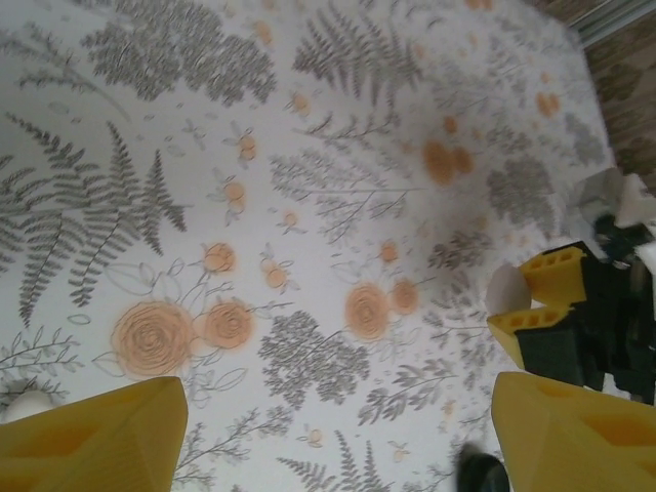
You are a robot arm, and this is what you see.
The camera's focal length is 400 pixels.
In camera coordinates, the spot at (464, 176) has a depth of 40.5 cm.
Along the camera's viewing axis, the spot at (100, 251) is 20.3 cm out.
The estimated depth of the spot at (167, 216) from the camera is 22.7 cm.
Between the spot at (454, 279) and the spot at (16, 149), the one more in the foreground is the spot at (16, 149).
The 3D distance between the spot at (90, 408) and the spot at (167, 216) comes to 16.6 cm.
